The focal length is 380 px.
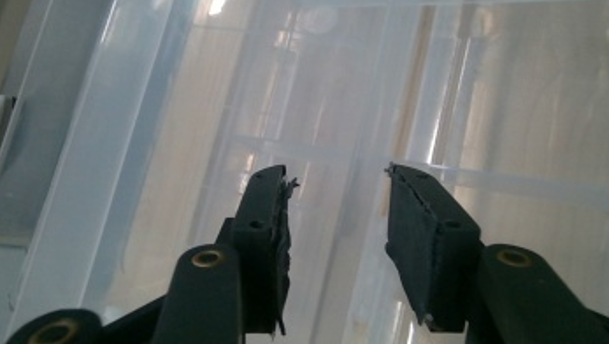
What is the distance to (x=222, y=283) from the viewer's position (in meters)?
0.065

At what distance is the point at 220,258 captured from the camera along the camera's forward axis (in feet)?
0.239

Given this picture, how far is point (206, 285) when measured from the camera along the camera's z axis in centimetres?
6.5

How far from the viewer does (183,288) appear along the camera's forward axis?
0.064 m

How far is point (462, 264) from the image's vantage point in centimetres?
7.9
